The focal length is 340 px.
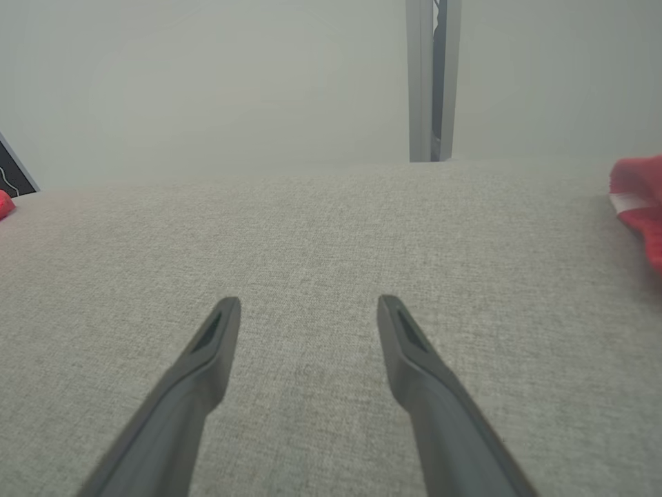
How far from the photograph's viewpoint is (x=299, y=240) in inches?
8.24

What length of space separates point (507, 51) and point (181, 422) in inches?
22.46

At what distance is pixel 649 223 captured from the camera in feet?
0.49

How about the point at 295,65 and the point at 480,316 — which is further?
the point at 295,65

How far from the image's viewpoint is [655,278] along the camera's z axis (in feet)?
0.47

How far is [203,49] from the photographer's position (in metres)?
0.55

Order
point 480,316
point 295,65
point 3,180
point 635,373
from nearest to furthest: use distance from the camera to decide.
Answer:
point 635,373 < point 480,316 < point 295,65 < point 3,180

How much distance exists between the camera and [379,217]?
218mm

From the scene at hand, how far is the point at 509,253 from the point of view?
17.1cm

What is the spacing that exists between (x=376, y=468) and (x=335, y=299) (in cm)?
7.3

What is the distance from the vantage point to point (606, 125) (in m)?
0.50

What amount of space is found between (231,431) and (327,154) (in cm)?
55.3

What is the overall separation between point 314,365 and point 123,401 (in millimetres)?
79

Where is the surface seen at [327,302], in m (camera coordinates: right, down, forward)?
(-0.002, 0.025, 0.159)

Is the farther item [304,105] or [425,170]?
[304,105]

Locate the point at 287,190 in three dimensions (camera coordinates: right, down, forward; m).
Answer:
(-0.036, -0.048, 0.282)

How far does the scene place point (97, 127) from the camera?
68.9 centimetres

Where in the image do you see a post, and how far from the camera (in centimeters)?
[432,80], 51.5 centimeters
